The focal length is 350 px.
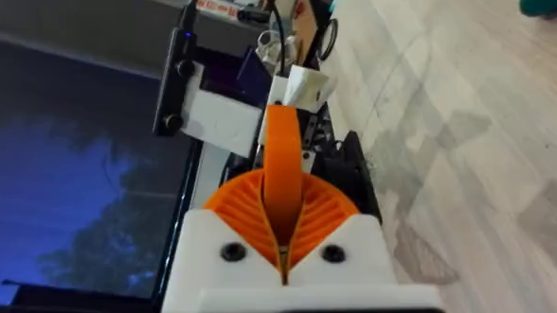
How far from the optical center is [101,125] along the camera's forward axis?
9.557 ft

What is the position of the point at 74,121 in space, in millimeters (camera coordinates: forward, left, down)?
(2856, 1694, -291)

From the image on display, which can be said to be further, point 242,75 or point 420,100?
point 242,75

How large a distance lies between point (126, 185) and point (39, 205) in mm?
566

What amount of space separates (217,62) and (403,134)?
1740 mm

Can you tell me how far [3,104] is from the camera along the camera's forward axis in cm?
274.3

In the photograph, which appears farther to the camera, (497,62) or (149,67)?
(149,67)

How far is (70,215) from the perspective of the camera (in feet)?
7.833

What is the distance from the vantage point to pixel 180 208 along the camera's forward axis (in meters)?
2.461

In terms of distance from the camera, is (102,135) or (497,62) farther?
(102,135)

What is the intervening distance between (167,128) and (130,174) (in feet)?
8.250

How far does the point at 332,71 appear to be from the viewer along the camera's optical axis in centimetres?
79.1

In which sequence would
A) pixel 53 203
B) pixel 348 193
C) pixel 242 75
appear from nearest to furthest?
pixel 348 193 → pixel 242 75 → pixel 53 203

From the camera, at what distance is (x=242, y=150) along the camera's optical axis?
1.267ft

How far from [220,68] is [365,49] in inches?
60.17

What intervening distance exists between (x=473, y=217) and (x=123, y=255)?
243.1cm

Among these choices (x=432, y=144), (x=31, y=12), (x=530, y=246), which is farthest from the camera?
(x=31, y=12)

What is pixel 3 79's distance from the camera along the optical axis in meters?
2.896

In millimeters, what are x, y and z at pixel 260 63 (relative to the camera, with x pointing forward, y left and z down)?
(998, 51, -268)

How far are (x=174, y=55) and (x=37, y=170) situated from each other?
2.690 m

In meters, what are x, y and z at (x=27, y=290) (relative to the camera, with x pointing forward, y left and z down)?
(1.651, 1.204, 0.648)

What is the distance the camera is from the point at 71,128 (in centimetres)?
281.0

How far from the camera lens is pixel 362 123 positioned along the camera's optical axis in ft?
1.914
